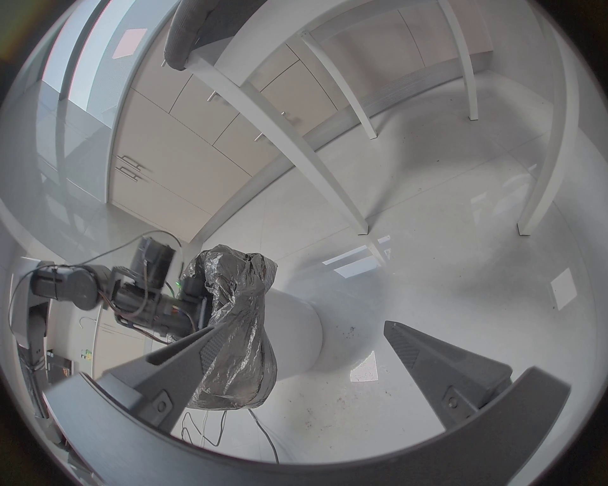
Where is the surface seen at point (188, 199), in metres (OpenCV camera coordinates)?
(-0.623, -0.243, 0.753)

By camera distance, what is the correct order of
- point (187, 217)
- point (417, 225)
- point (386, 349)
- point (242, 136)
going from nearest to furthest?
1. point (386, 349)
2. point (417, 225)
3. point (242, 136)
4. point (187, 217)

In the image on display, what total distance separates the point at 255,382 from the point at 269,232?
53.1cm

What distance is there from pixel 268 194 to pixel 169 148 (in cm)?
50.4

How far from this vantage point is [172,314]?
175 mm

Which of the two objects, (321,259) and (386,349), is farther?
(321,259)

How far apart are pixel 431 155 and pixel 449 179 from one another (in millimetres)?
97

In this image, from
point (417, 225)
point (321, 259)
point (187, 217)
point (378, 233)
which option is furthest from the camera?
point (187, 217)

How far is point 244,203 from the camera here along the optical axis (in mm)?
903

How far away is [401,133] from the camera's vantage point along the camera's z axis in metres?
0.41

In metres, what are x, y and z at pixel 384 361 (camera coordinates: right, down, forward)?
(0.139, 0.203, 0.227)

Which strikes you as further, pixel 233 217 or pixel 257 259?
pixel 233 217

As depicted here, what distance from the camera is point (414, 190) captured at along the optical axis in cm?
32.2

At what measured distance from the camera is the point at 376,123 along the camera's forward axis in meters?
0.50

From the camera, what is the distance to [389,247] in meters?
0.31

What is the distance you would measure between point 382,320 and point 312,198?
419mm

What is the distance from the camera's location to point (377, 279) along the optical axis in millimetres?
303

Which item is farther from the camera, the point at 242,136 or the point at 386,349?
the point at 242,136

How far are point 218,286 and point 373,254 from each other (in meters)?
0.29

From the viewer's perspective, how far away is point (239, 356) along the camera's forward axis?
0.375 ft

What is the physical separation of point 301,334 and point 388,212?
0.31m

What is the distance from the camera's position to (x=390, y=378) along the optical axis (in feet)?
0.68

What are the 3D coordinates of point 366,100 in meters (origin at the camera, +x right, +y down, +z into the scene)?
(0.232, -0.533, 0.462)
